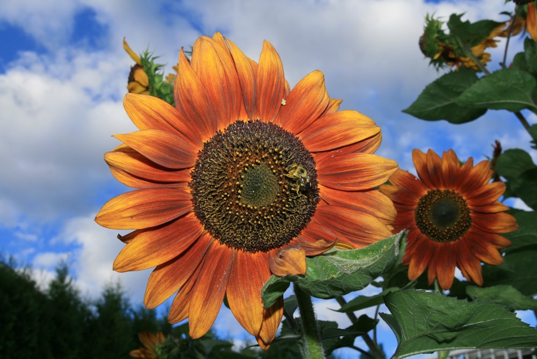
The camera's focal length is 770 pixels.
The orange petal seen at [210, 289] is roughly 1.6 cm across.
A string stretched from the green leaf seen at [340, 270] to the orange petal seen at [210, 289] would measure 8.4 cm.
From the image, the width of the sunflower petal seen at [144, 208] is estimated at 2.0 cm.
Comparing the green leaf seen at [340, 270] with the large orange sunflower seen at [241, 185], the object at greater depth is the large orange sunflower.
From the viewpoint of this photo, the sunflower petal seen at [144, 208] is 39.6 cm away.
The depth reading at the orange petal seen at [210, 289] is 40.0 cm.
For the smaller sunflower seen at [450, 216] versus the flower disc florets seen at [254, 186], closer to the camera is the flower disc florets.
